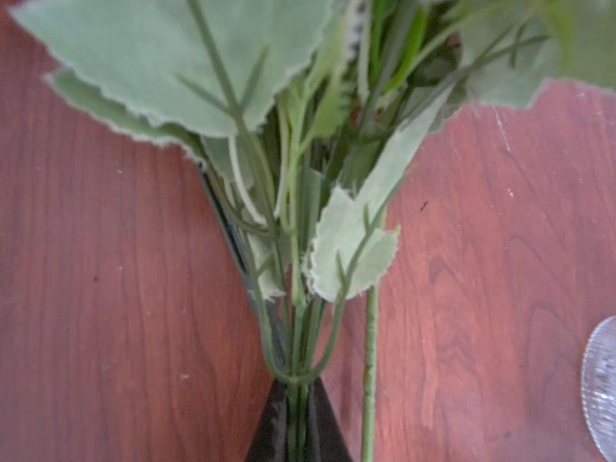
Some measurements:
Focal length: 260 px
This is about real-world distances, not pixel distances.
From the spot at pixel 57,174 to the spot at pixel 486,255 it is 19.9 centimetres.
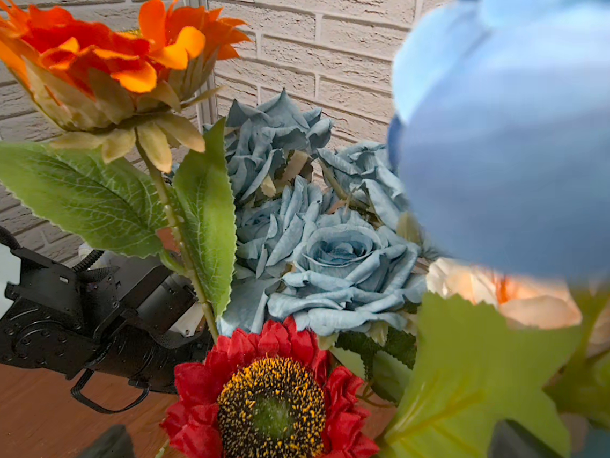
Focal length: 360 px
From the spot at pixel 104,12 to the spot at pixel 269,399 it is 73.4 centimetres.
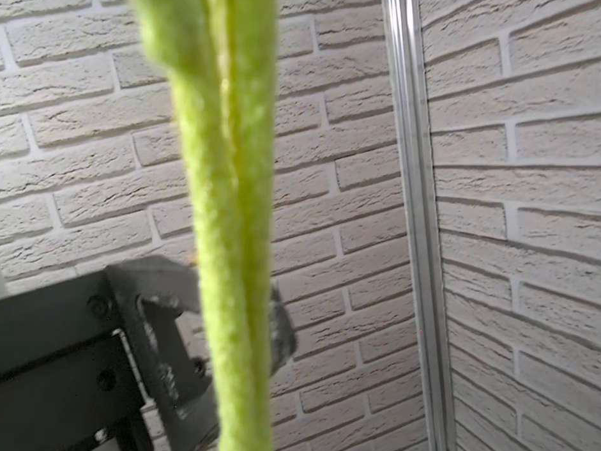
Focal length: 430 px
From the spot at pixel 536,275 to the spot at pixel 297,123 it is 36.2 centimetres.
